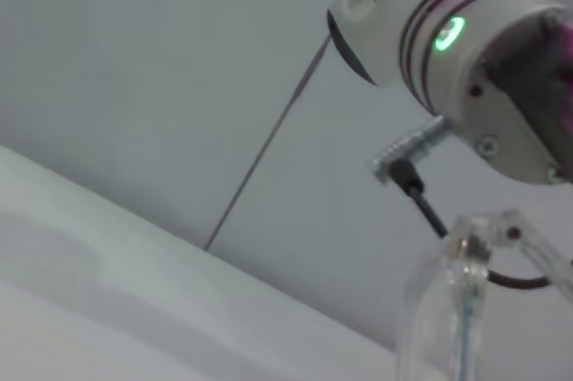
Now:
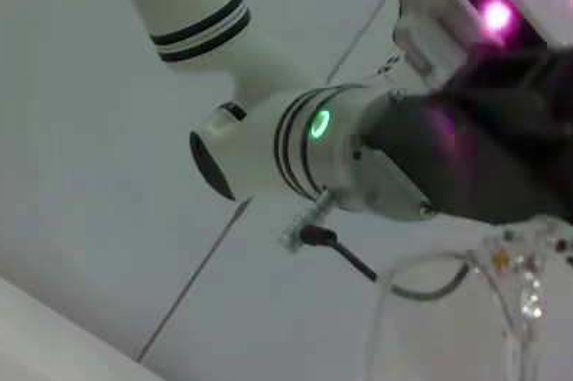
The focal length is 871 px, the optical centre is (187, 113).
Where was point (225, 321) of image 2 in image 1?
[290, 204]
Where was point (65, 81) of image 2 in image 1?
out of view
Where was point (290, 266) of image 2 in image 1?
[353, 144]
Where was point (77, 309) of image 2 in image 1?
[140, 202]
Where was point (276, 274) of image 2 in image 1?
[339, 154]
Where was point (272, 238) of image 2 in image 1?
[332, 118]
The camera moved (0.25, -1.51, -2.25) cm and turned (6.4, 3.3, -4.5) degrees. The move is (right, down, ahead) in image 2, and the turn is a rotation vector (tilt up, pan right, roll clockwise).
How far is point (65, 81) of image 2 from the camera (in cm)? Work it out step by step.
Match in image 1: out of view, so can't triangulate
Depth by eye ≈ 73.6 cm
